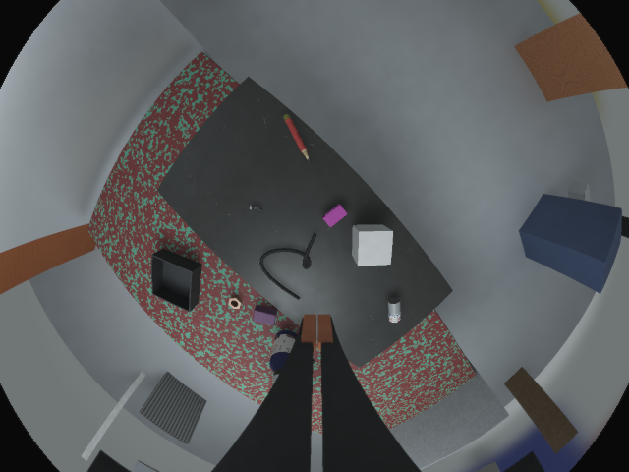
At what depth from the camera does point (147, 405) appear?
3.138 feet

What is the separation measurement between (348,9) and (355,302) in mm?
1540

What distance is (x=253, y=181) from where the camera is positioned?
0.372 m

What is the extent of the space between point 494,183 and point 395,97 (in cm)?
82.8

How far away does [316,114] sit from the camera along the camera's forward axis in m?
0.948

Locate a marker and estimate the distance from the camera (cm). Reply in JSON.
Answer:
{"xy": [296, 135], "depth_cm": 34.3}

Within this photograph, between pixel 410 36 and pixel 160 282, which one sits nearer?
pixel 160 282

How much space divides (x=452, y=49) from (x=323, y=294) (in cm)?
162.3

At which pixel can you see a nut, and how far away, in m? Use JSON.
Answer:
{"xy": [236, 299], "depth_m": 0.413}

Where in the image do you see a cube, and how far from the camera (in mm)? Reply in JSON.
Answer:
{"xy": [371, 245], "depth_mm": 340}

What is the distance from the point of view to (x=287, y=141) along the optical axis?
356 millimetres

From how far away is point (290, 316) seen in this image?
1.426ft

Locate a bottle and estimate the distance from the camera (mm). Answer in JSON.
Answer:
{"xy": [281, 350], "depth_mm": 380}

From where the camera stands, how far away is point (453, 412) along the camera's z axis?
0.462 meters

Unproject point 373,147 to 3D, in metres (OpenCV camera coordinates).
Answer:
(0.296, -0.437, 0.987)

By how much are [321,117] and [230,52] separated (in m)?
0.692

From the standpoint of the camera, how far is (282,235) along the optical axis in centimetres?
39.5

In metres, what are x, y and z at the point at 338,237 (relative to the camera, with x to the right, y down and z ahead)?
(0.044, 0.003, 0.396)

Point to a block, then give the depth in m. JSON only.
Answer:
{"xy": [334, 215], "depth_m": 0.367}

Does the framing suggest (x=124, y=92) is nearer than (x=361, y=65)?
Yes

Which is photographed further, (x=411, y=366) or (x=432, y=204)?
(x=432, y=204)

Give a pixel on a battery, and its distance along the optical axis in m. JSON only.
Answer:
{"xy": [394, 310], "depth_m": 0.405}

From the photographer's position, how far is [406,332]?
450mm
